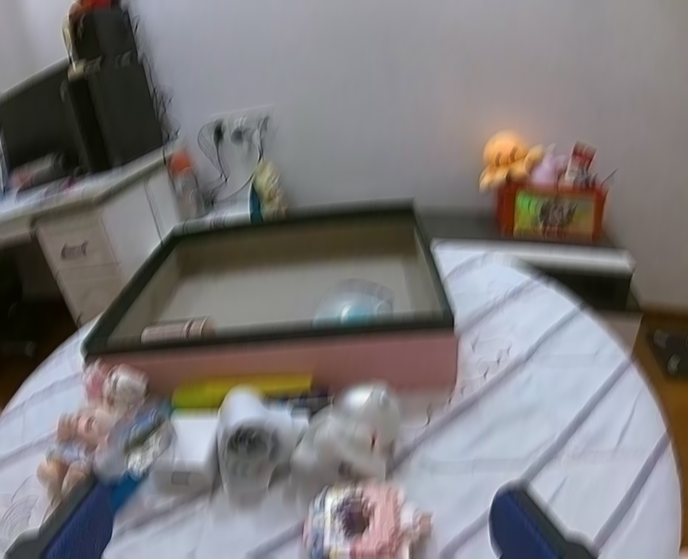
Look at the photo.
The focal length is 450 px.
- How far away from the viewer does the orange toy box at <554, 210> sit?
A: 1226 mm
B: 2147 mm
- A
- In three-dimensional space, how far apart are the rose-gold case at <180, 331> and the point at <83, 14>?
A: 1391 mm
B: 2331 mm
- A
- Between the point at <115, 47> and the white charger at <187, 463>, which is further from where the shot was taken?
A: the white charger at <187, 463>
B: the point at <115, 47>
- B
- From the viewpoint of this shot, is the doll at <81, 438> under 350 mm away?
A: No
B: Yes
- B
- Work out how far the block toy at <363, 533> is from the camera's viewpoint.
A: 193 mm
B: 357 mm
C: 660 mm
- A
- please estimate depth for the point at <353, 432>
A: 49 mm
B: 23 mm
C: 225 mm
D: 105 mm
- C
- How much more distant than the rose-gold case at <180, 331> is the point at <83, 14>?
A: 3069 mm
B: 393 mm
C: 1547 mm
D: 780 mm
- D
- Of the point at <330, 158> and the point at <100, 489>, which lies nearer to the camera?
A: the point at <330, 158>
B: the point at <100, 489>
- B
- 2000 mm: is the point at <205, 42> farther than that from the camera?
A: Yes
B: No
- B
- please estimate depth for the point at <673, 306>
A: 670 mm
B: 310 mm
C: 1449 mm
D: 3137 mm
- C
